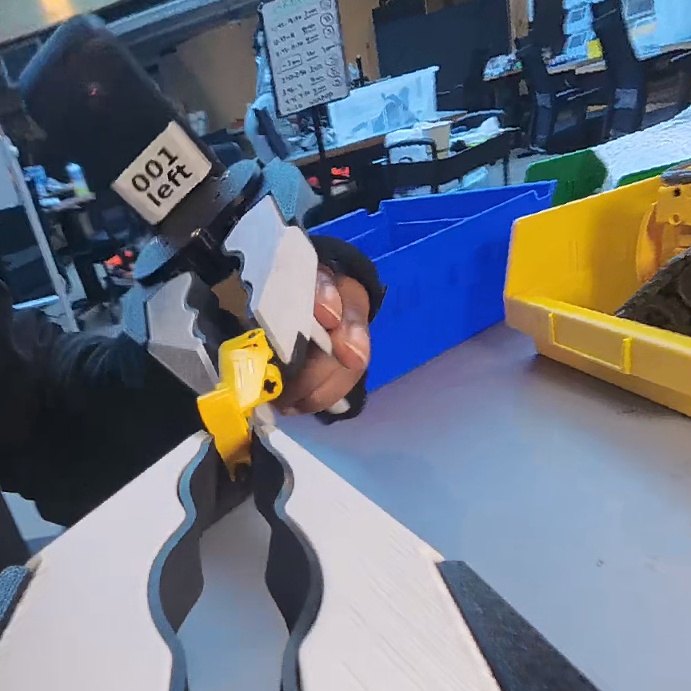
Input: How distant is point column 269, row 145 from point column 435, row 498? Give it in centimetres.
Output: About 283.9 centimetres.
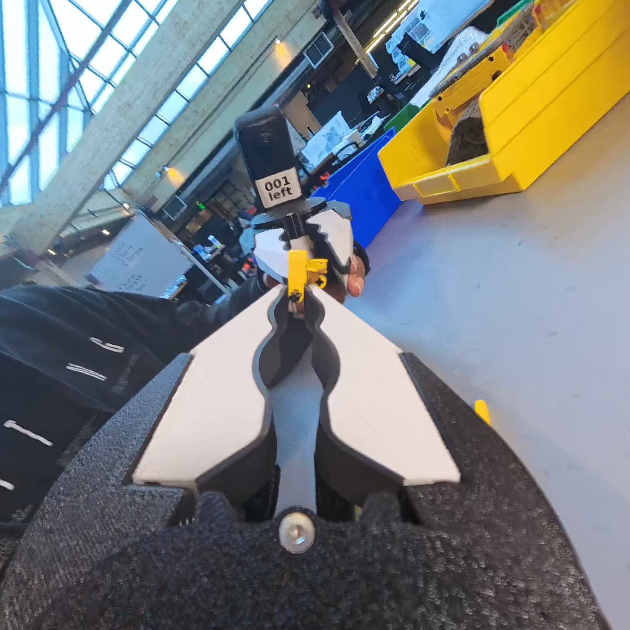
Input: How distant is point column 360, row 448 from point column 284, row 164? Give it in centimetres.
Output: About 28.4 centimetres.
